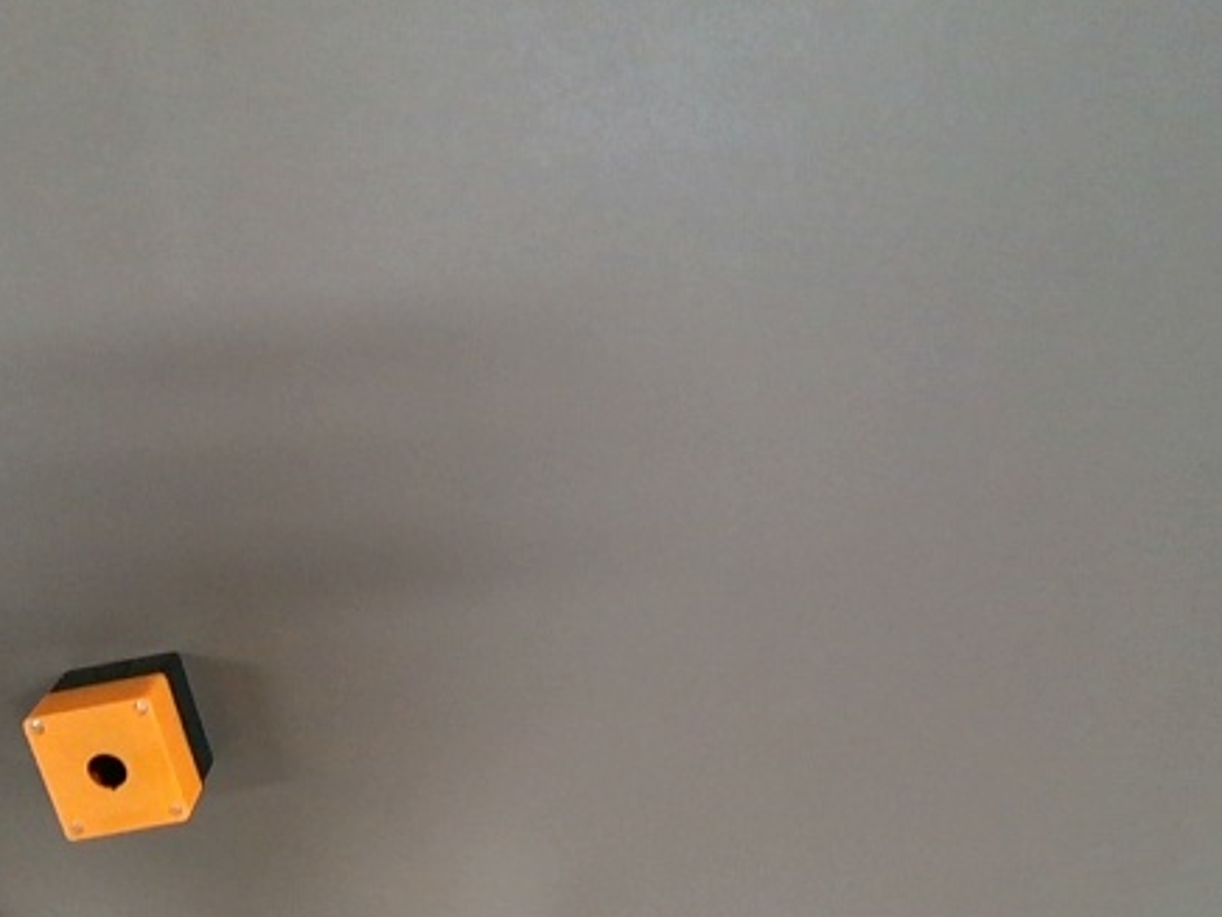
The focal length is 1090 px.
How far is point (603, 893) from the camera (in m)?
0.705
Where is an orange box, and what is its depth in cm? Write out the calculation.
Location: (119, 741)
Edge pixels: (93, 668), (145, 828)
Size in pixels = sqrt((145 - 93)**2 + (828 - 668)**2) = 168 px
Real size ~ 9.7 cm
Distance = focal length * real size / size in pixels = 1090 * 9.7 / 168 = 62.9 cm
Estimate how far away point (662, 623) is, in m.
0.638
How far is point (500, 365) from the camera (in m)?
0.583
